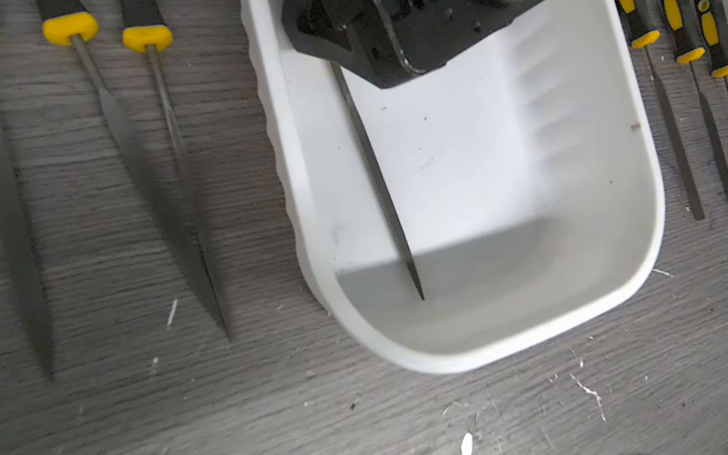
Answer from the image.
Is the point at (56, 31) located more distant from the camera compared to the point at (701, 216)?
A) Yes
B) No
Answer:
B) No
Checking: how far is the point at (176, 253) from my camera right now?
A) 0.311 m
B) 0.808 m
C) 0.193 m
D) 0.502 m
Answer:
C) 0.193 m
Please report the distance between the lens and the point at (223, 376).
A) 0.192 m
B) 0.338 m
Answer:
A) 0.192 m
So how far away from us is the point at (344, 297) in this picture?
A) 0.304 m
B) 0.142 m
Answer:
B) 0.142 m
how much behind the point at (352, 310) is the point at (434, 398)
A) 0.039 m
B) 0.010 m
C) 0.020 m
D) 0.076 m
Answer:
D) 0.076 m
